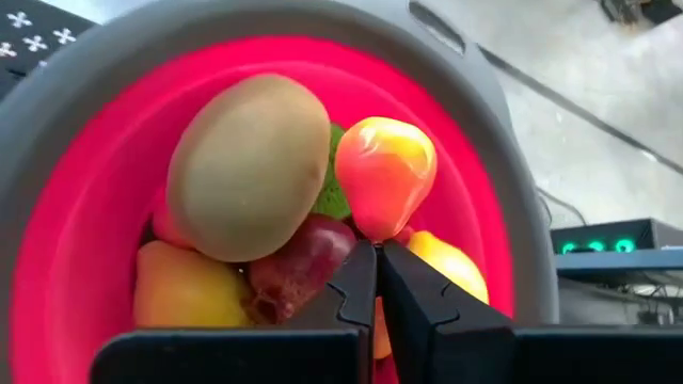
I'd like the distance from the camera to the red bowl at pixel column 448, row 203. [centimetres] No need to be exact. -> 17 centimeters
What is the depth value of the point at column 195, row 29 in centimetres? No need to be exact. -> 11 centimeters
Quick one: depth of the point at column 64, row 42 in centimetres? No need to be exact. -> 15 centimeters
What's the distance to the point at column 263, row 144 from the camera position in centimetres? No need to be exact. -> 11 centimeters
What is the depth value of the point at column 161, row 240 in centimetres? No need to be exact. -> 13 centimeters
